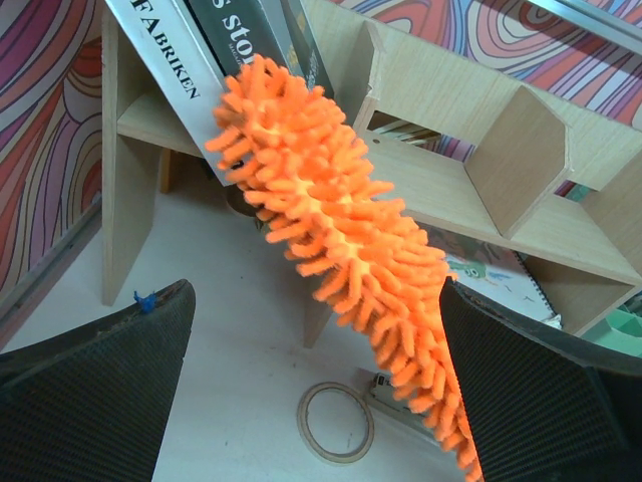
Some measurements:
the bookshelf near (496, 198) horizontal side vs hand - right
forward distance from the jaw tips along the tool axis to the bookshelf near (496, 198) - 8.7 inches
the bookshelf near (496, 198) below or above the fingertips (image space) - above
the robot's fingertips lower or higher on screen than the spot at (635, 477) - higher
